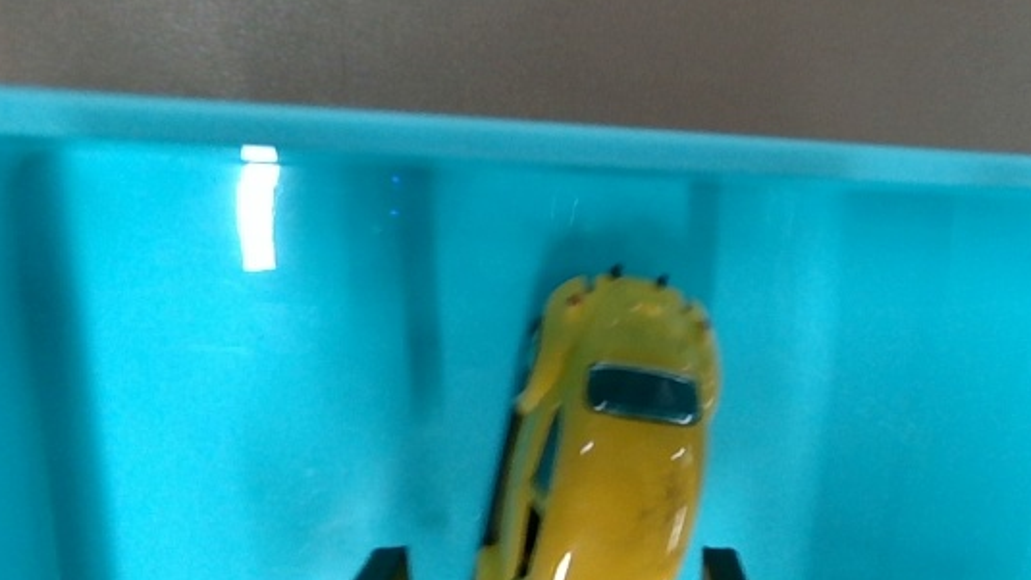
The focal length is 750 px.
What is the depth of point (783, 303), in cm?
19.3
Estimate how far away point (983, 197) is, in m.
0.202
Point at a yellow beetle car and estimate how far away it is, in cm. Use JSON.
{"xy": [600, 486], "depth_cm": 15.8}
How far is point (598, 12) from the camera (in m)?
0.172
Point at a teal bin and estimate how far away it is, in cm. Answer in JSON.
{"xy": [943, 409], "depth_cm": 21.5}
